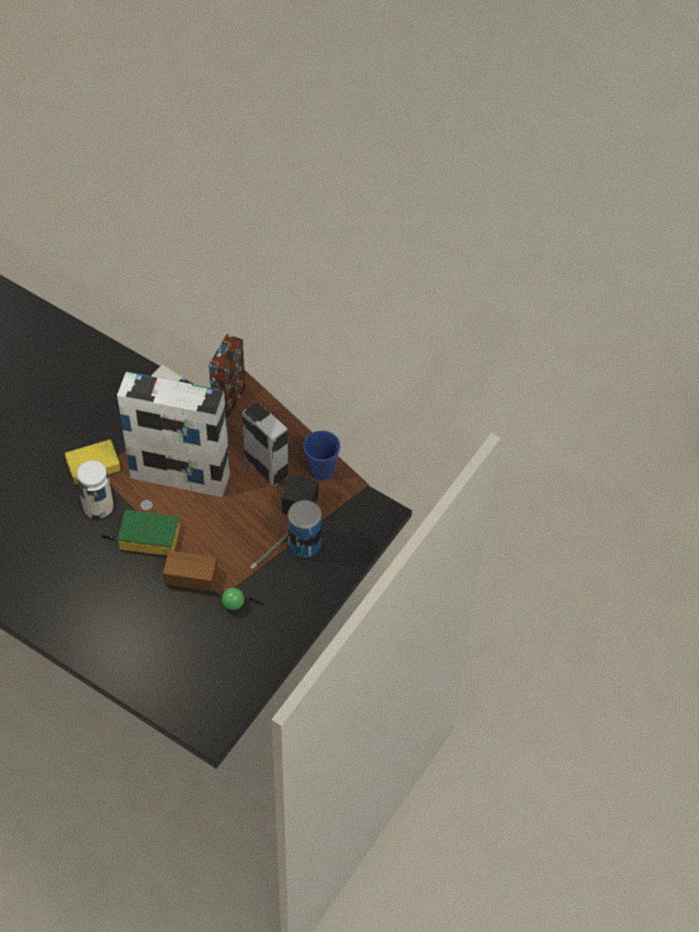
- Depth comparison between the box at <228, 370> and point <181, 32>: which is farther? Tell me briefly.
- Point <181, 32> is deeper.
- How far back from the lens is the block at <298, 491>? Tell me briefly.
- About 11.5 ft.
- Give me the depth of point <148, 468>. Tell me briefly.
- It's about 11.6 ft away.
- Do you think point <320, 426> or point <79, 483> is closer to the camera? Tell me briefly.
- point <79, 483>
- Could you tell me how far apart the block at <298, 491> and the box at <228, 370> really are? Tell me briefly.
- About 1.0 ft apart.
